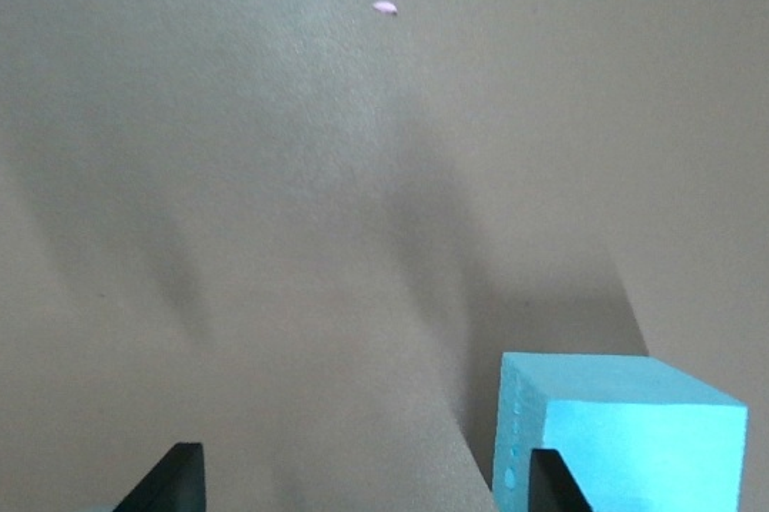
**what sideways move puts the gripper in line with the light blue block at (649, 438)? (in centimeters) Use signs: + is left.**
-8.2

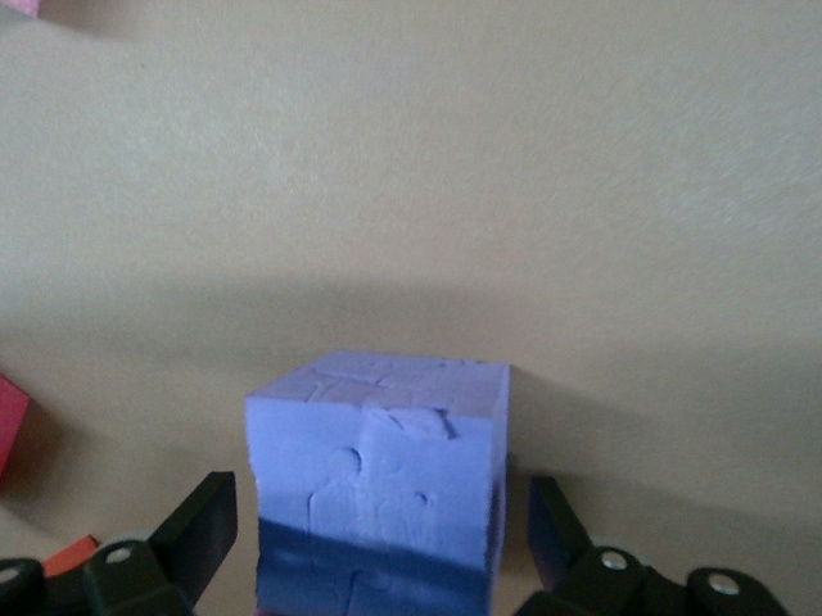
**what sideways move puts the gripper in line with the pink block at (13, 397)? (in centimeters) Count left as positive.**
16.1

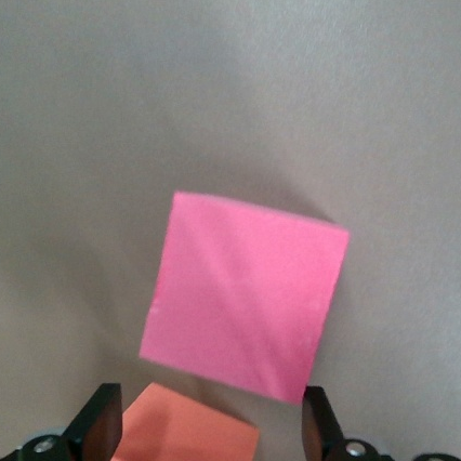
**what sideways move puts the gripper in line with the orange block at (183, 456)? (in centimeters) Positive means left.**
1.2

